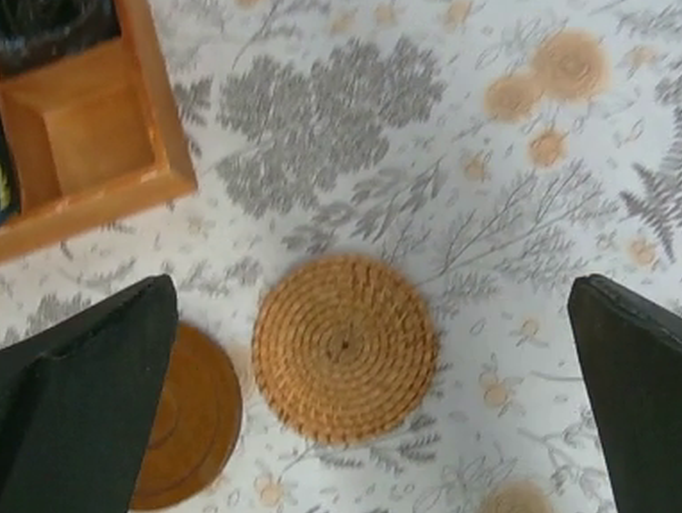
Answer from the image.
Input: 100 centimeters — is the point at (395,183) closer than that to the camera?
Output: Yes.
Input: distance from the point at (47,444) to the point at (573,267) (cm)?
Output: Taking depth into account, the point at (47,444) and the point at (573,267) are 34.8 centimeters apart.
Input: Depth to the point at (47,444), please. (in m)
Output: Measured from the camera, the point at (47,444) is 0.097 meters away.
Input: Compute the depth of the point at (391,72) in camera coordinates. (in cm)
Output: The point at (391,72) lies at roughly 43.5 centimeters from the camera.
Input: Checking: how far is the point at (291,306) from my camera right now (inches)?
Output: Relative to the camera, the point at (291,306) sits at a depth of 16.5 inches.
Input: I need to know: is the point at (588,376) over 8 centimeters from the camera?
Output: Yes.
